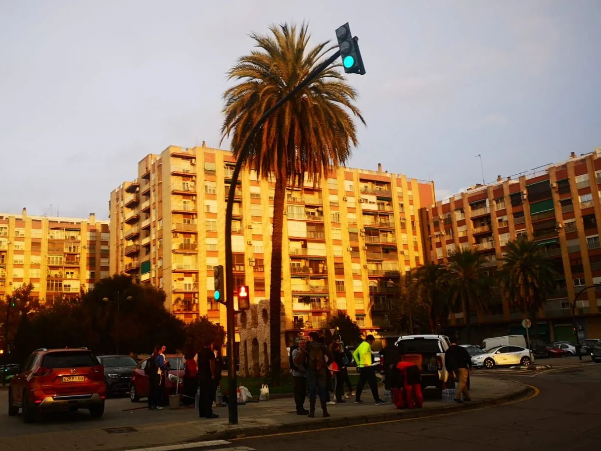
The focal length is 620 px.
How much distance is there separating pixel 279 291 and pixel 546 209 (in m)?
55.1

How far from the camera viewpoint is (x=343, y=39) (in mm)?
11186

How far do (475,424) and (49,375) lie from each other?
10.3m

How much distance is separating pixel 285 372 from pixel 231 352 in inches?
808

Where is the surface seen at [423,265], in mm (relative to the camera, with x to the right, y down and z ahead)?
(14480, 4686, 73789)

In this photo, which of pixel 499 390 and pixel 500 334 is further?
pixel 500 334

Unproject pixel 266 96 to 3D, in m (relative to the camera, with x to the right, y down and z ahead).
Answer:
(-1.52, -5.71, 27.30)

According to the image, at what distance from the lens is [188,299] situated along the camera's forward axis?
247 feet

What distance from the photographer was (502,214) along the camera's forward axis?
7931 centimetres

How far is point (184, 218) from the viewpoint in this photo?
77767 mm

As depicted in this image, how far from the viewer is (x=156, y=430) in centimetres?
1358

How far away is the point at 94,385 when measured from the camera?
53.0 ft

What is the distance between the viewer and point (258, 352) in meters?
40.3

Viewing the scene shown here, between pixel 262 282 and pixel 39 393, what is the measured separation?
63529 millimetres

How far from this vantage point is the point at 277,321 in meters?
27.3

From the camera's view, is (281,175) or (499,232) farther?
(499,232)

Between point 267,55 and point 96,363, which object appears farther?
point 267,55

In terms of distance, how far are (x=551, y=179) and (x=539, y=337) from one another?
1845cm

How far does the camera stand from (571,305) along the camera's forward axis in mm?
65226

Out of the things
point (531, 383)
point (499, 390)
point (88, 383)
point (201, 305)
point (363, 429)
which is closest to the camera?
point (363, 429)

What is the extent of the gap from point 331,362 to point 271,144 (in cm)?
1371

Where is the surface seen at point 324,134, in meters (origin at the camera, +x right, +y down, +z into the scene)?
(1.08, -4.08, 27.84)

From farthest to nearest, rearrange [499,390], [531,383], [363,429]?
[531,383] → [499,390] → [363,429]
